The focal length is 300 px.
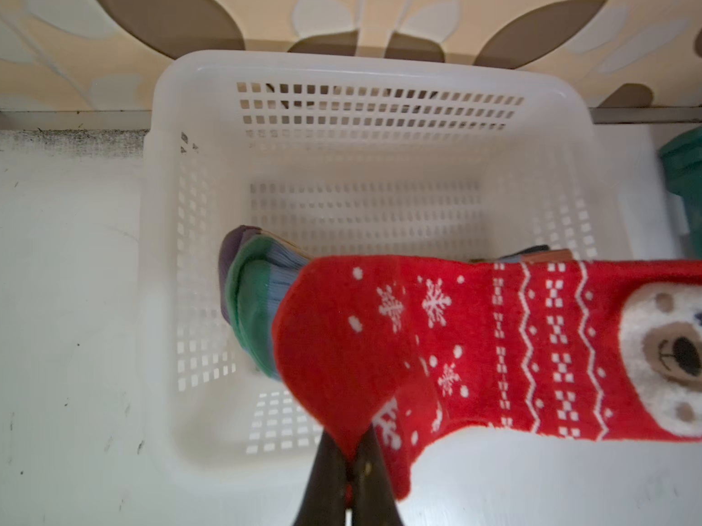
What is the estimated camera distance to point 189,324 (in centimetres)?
19.3

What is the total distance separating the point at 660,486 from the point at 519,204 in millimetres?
320

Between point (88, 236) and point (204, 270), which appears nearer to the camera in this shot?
point (204, 270)

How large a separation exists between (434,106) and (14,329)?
39.5 cm

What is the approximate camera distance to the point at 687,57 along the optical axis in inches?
14.14

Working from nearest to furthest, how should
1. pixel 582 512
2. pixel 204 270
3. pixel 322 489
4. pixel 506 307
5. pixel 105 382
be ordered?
pixel 322 489, pixel 506 307, pixel 204 270, pixel 105 382, pixel 582 512

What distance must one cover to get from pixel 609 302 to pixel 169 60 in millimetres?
358

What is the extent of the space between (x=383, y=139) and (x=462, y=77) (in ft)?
0.27

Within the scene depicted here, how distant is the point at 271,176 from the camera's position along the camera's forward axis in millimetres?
303

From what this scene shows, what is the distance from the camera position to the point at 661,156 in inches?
16.10

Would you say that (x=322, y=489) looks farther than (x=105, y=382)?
No

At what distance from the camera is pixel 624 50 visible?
334mm

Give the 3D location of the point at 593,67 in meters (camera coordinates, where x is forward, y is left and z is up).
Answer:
(0.351, -0.281, 0.212)

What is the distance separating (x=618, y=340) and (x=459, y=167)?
0.24 m

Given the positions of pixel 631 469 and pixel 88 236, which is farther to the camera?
pixel 631 469

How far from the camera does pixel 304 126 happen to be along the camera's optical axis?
0.26 m

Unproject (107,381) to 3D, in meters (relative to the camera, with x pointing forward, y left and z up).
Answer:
(0.254, 0.205, -0.093)

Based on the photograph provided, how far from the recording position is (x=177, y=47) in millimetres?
256

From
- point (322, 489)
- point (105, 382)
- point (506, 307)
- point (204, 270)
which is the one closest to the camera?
point (322, 489)

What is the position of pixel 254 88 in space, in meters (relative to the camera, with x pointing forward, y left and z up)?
(0.230, 0.073, 0.124)

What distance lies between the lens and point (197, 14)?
0.23m

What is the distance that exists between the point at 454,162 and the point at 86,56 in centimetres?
35.2

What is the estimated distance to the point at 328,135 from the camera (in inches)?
10.97
